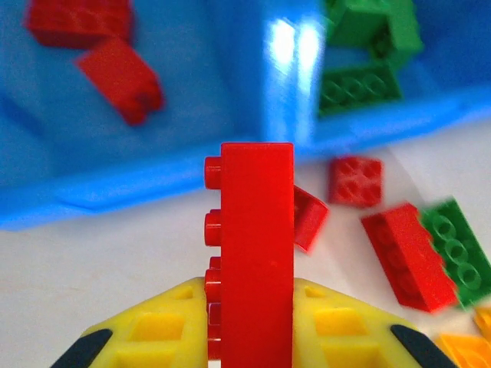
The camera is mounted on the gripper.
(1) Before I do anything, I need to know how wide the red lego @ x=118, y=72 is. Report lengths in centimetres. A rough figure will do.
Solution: 3 cm.
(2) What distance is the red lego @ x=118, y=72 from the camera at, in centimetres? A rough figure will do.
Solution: 18 cm.
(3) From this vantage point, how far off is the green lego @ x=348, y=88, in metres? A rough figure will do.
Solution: 0.21 m.
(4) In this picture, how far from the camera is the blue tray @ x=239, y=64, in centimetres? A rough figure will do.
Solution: 16 cm.
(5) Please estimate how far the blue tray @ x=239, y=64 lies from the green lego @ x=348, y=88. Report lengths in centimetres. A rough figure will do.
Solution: 9 cm.
